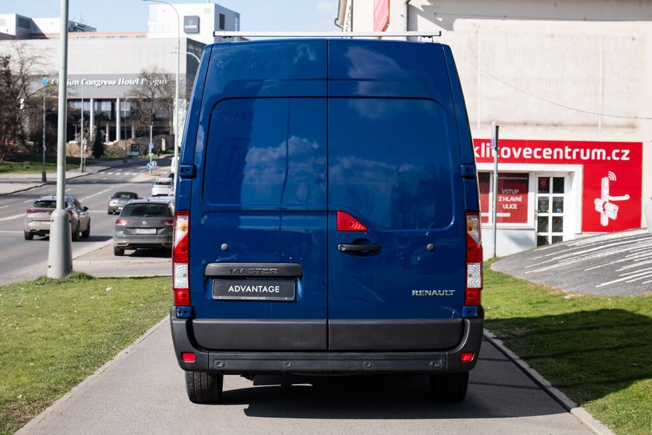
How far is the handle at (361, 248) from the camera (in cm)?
700.0
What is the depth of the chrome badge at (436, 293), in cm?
703.0
